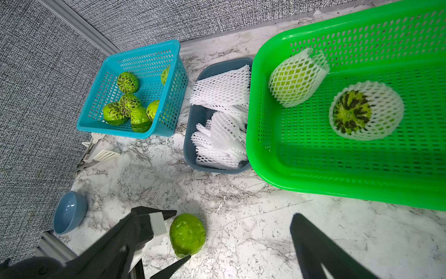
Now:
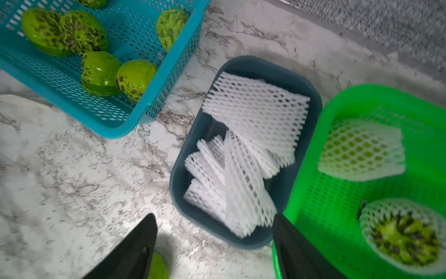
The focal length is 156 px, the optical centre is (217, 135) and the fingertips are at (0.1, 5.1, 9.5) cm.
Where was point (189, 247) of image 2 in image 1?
[216, 205]
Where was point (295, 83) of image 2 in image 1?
[240, 63]
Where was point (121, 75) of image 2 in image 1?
[148, 110]
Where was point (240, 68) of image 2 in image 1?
[208, 75]
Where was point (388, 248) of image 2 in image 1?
[349, 127]
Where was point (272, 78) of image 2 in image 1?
[227, 69]
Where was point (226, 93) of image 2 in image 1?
[200, 89]
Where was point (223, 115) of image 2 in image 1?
[201, 99]
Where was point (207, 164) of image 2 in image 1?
[203, 134]
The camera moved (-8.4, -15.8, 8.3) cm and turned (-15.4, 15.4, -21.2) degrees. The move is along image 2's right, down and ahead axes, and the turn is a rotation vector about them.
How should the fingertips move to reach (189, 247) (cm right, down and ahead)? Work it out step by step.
Match in image 1: (216, 205)
Lens distortion: small
Without the rotation = (216, 205) rotated by (15.4, -15.4, 21.2) degrees = (158, 150)
Disparity in y = 150 - 247 = -97 px
Pixels from centre = 150 - 135 = 15 px
Depth = (focal length × move down - pixels from centre × move ahead) / disparity = (156 × (-15.8) - 15 × 8.3) / (-97) = (-2464.8 - 124.5) / (-97) = -2589.3 / (-97) = 26.7 cm
Right of the camera ≈ -4.7 cm
Down from the camera ≈ 18.0 cm
From the fingertips = (right, down, depth) - fingertips = (-4.7, 18.0, 26.7) - (0.1, 5.1, 9.5) = (-4.8, 12.9, 17.2) cm
Between the fingers? no
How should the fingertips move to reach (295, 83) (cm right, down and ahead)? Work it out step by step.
Match in image 1: (240, 63)
Lens distortion: small, but non-square pixels can throw off triangulation
Depth ≈ 24.0 cm
Right of the camera ≈ 12.0 cm
Down from the camera ≈ -7.5 cm
From the fingertips = (right, down, depth) - fingertips = (12.0, -7.5, 24.0) - (0.1, 5.1, 9.5) = (11.9, -12.6, 14.5) cm
Between the fingers? no
